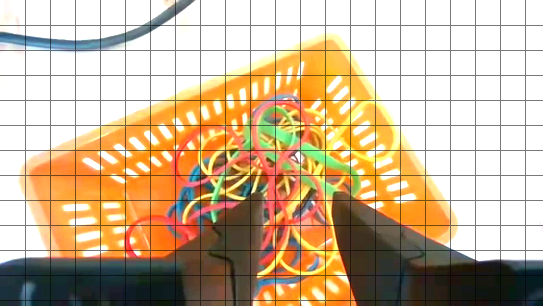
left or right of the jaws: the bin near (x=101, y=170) Left, that's it.
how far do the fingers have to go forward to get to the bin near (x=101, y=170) 1.0 inches along the approach axis.
